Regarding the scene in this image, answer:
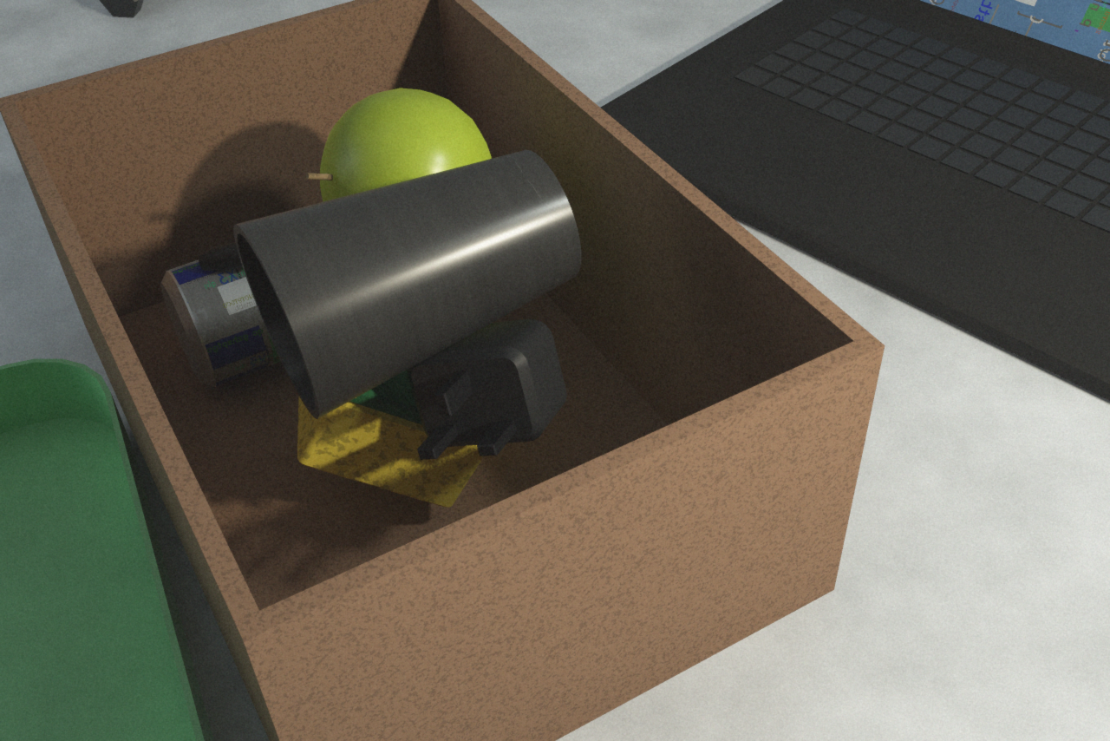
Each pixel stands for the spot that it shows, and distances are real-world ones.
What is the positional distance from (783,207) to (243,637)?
386mm

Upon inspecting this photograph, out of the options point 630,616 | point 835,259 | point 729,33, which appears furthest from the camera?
point 729,33

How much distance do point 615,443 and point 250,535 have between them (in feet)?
0.490

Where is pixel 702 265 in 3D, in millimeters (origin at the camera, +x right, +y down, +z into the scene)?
(52, -37, 423)

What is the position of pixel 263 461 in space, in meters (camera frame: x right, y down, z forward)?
(-0.120, 0.037, 0.491)

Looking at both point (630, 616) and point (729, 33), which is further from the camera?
point (729, 33)

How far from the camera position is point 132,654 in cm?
42.5

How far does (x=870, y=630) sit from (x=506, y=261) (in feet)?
0.609

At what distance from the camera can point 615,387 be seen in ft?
1.694

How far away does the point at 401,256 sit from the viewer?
0.364 meters

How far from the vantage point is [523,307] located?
0.557 meters

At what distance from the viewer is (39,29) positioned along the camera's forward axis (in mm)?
786

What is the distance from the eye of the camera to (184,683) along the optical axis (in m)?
0.378

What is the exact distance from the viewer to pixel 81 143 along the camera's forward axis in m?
0.503

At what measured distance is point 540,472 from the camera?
0.482m

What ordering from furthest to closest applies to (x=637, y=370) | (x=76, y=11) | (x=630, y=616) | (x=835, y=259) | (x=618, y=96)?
(x=76, y=11) > (x=618, y=96) > (x=835, y=259) > (x=637, y=370) > (x=630, y=616)

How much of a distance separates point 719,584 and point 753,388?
8.0cm

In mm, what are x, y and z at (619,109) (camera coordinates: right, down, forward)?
(36, -145, 666)

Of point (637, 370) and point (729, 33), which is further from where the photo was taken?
point (729, 33)

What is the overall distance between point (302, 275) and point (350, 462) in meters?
0.102

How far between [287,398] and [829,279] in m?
0.257

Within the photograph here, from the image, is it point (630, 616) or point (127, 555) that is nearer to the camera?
point (630, 616)

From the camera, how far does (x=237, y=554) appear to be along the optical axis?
0.456 meters
